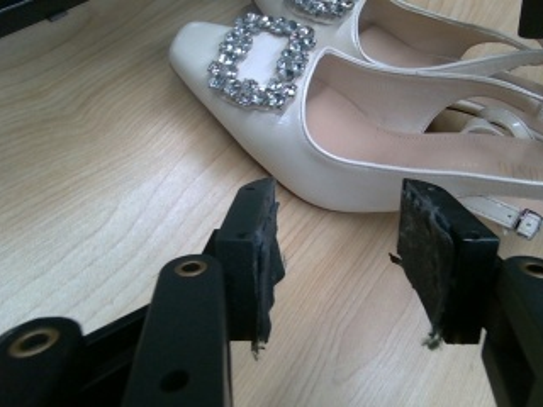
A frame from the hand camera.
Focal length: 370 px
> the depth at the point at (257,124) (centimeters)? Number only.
17.5
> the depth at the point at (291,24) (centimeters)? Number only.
18.5
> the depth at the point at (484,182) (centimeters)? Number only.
14.9
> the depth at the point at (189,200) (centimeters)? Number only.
18.3
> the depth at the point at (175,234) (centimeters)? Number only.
17.5
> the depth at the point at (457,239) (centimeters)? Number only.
7.2
